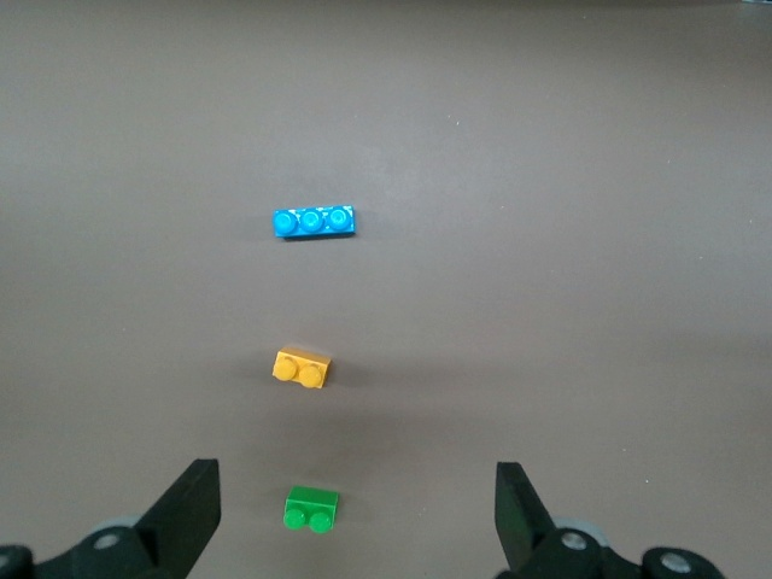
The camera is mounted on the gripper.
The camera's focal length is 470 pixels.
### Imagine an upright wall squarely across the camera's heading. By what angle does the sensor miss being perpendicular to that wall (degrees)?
about 4°

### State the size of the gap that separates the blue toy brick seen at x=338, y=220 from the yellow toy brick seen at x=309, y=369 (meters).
about 0.138 m

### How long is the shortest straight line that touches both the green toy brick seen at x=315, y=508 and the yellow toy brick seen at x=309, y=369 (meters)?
about 0.147 m

